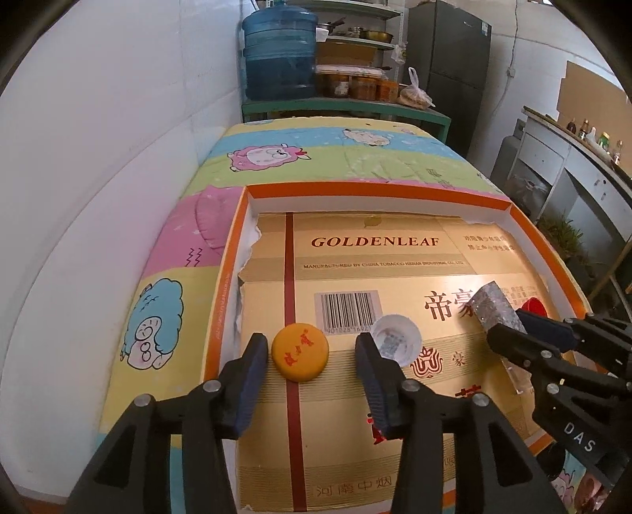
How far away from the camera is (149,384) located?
112 mm

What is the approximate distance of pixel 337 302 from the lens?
14.7 centimetres

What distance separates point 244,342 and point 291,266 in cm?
6.3

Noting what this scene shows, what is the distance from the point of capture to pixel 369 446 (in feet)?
0.320

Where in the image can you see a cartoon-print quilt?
(277, 158)

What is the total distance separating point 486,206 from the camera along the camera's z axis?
214mm

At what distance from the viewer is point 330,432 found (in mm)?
103

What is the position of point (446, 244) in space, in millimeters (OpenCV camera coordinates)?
(120, -28, 194)

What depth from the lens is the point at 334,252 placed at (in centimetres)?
18.1

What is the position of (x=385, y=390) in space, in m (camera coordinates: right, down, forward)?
(0.026, 0.041, 0.078)

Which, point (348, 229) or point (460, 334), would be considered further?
point (348, 229)

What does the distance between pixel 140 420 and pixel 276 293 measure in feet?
0.355

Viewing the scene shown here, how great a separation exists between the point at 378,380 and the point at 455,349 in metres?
0.079

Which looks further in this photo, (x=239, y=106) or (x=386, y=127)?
(x=239, y=106)

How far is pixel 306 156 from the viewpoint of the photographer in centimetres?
32.0

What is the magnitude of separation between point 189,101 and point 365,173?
11.45 inches

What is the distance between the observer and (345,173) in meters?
0.283

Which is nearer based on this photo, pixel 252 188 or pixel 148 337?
pixel 148 337
